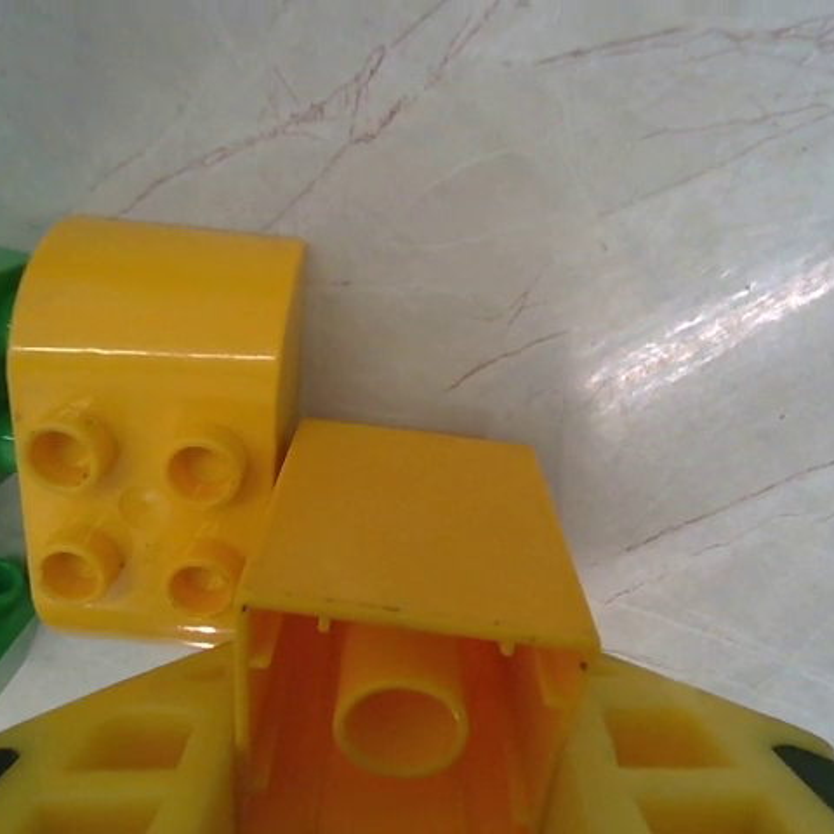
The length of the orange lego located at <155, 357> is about 5 cm.
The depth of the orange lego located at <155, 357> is 8 cm.
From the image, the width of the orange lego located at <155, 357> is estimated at 3 cm.
